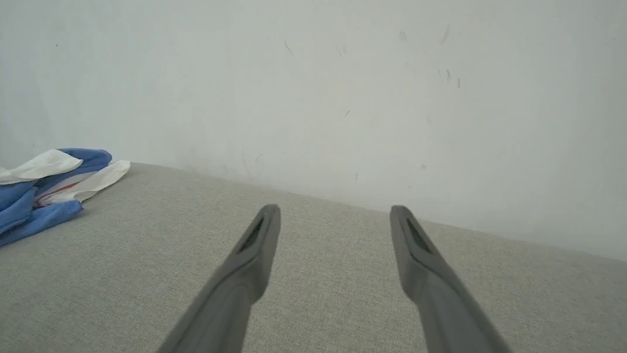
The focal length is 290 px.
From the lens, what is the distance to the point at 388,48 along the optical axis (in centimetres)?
46.6

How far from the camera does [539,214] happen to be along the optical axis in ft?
1.60

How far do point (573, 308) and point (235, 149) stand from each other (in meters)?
0.64

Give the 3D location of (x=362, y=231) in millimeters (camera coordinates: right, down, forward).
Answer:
(68, 77, 405)

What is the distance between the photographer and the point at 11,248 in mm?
360

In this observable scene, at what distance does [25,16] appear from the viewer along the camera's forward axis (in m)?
0.75

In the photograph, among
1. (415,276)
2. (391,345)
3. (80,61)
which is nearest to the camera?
(415,276)

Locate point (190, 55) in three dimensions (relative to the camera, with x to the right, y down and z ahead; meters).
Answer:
(-0.255, -0.250, 0.616)

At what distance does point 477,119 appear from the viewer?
0.46 meters

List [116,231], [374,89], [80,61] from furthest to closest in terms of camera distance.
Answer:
[80,61] > [374,89] > [116,231]

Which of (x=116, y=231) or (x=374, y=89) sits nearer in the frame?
(x=116, y=231)

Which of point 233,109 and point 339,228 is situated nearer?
point 339,228

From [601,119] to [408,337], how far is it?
0.44 metres

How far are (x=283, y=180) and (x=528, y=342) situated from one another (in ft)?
1.70

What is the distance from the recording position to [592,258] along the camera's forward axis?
0.37 metres

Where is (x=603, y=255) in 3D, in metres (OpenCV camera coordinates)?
(0.520, 0.142, 0.471)

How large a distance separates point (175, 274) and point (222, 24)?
1.513 ft

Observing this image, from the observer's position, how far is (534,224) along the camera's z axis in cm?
49.8

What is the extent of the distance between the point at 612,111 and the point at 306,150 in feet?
1.67

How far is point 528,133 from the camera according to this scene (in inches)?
17.32

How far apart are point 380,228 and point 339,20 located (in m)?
0.34

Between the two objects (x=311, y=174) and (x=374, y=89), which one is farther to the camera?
(x=311, y=174)

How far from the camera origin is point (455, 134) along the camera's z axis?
484 mm
